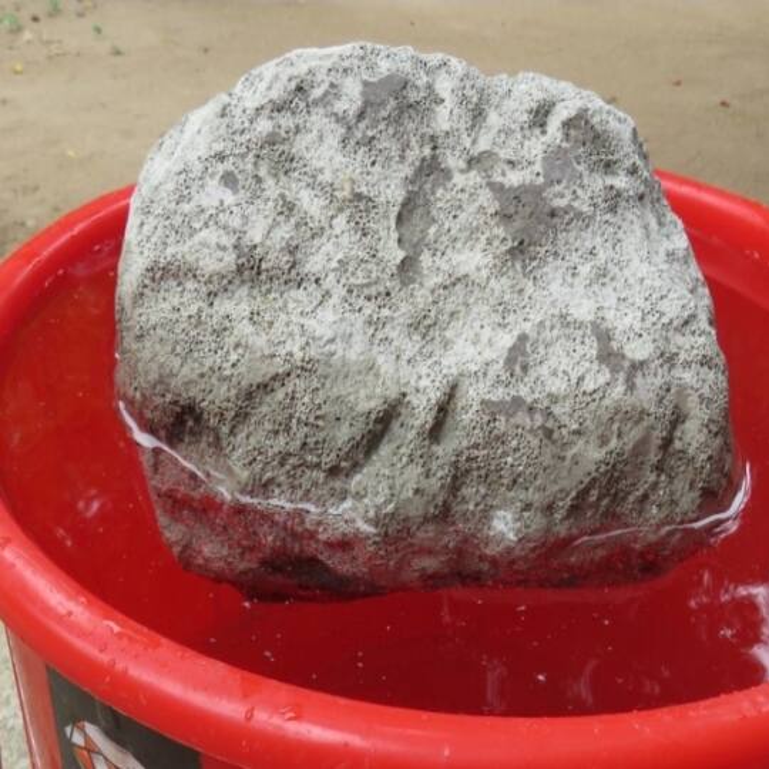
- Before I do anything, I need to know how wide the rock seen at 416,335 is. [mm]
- The rock seen at 416,335: about 250 millimeters.
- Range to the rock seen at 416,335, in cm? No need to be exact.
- Roughly 77 centimeters.
